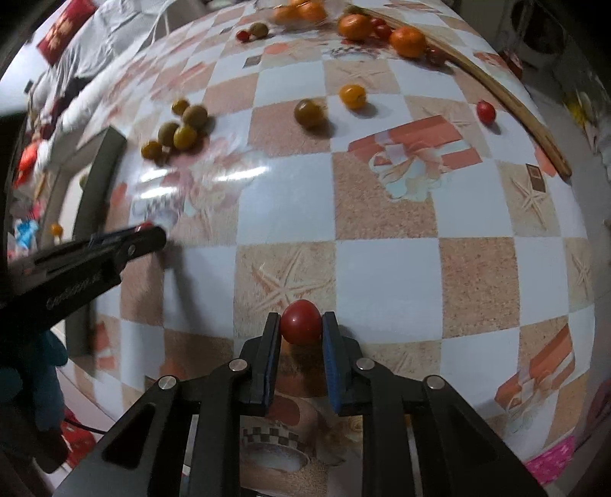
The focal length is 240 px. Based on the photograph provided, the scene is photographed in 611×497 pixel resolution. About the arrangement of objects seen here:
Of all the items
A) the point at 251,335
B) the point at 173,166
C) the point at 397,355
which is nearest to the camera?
the point at 397,355

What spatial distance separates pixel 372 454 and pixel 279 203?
0.145 meters

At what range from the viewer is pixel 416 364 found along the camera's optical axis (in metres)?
0.118

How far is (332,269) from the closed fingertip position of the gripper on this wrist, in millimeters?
38

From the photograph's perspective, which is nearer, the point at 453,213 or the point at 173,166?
the point at 453,213

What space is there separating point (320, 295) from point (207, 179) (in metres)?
0.125

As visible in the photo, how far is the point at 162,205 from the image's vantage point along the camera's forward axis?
0.586 feet

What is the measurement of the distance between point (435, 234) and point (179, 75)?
1.209ft

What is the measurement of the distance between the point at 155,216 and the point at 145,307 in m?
0.080

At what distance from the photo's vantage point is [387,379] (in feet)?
0.210

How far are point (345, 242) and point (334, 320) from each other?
5.2 centimetres

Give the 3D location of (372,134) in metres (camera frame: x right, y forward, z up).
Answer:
(0.053, 0.147, 0.092)

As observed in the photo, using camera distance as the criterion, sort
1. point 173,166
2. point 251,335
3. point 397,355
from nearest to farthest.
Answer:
1. point 397,355
2. point 251,335
3. point 173,166

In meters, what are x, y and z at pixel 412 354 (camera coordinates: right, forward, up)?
(0.067, 0.120, -0.055)

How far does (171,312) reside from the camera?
159 millimetres

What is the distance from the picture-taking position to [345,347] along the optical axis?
0.279 feet

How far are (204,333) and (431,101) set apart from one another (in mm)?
258

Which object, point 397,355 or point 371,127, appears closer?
point 397,355

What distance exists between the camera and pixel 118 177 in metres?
0.207

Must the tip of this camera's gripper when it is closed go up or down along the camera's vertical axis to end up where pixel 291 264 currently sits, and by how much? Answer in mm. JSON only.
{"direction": "up", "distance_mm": 34}

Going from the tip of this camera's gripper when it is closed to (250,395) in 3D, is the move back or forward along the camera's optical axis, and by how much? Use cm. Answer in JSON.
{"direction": "back", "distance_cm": 6.6}

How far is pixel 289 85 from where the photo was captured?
0.173 metres

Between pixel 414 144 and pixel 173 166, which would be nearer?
pixel 414 144

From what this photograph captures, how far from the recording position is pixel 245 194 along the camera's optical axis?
160mm

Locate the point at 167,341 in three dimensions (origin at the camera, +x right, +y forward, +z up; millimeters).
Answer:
(-104, 156, -63)

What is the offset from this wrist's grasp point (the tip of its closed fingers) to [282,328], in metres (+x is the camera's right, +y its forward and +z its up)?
(-0.009, -0.021, 0.005)

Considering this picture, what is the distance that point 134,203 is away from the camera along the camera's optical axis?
0.621 ft
